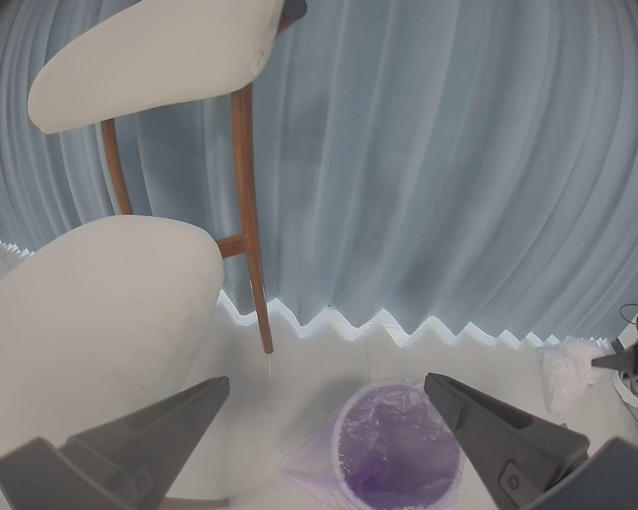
distance from the surface at (455, 268) to the surface at (485, 355)? Round it. Answer: About 50 cm
distance from the surface at (491, 180) to the surface at (268, 290)? Round it. Answer: About 69 cm
distance from the surface at (490, 126) to the surface at (361, 341)? Round it. Answer: About 70 cm
Is it the case that the surface at (260, 391) lies farther from the camera than the surface at (361, 341)? True or false? Answer: False
